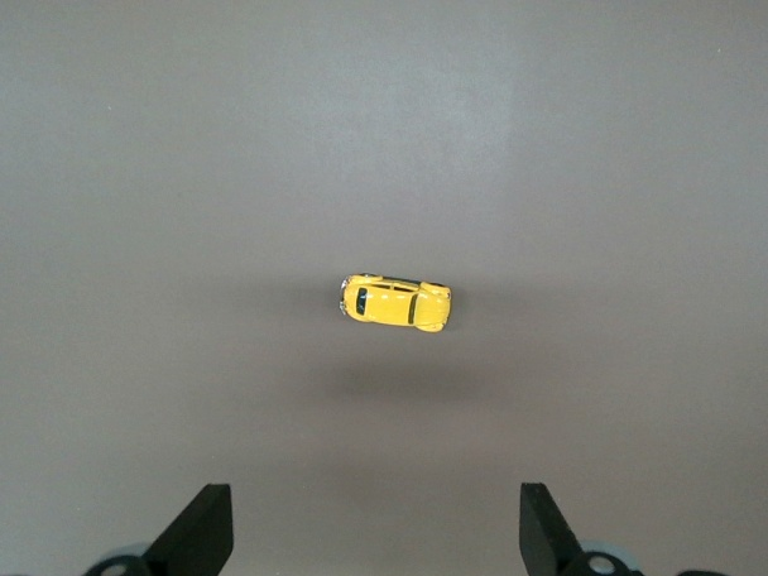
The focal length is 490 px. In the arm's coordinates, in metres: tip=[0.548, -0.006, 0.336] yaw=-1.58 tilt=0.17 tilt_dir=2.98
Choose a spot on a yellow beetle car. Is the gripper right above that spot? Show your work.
Yellow beetle car: pixel (372, 297)
Where the gripper would land: (405, 289)
Gap right in the picture: about -0.031 m
Gap up in the picture: about -0.005 m
Picture right, in the arm's axes = (cos(yaw), sin(yaw)) = (cos(-1.58), sin(-1.58)) = (-0.009, -1.000)
Picture up, in the arm's axes = (-sin(yaw), cos(yaw)) = (1.000, -0.009)
Move = gap right * picture right + gap up * picture up = -0.031 * (-0.009, -1.000) + (-0.005) * (1.000, -0.009) = (-0.005, 0.031) m
New position = tip + move = (0.548, -0.006) + (-0.005, 0.031) = (0.543, 0.025) m
Distance to move = sqrt((-0.005)^2 + 0.031^2) = 0.031 m
Lined up (within 0.02 m)? 0.031 >= 0.02, so no
